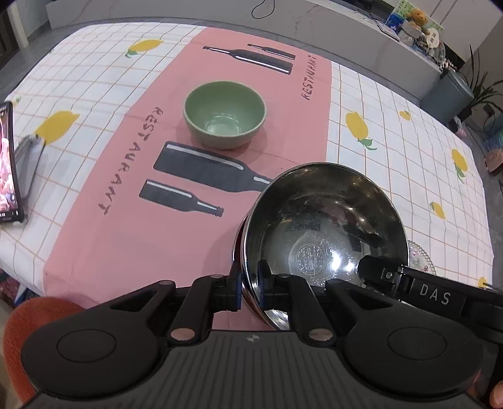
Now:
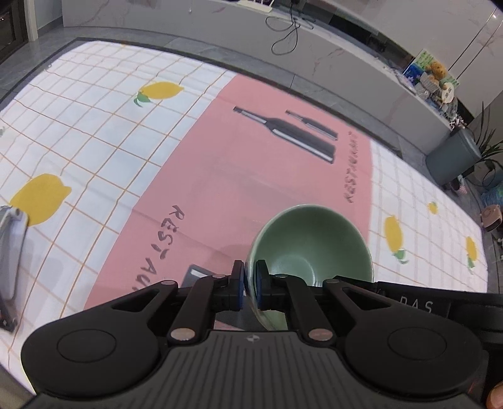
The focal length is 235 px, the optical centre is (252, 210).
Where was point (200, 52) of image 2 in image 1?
hidden
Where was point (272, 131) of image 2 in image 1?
[235, 57]
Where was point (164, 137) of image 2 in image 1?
[149, 71]
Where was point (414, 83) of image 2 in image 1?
[397, 31]
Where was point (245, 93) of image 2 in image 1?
[213, 37]
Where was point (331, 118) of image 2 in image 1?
[291, 47]
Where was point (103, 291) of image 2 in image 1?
[99, 170]
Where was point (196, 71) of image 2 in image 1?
[173, 29]
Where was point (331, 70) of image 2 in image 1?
[312, 26]
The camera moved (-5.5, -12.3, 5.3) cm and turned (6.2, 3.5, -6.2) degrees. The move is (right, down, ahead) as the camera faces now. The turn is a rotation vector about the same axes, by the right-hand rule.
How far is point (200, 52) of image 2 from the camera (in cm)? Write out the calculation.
Same point in image 1: hidden, so can't triangulate
Estimated depth: about 107.1 cm
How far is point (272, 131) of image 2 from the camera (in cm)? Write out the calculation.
Same point in image 1: (235, 57)
Lens distortion: too large to triangulate
Estimated depth: about 33.4 cm
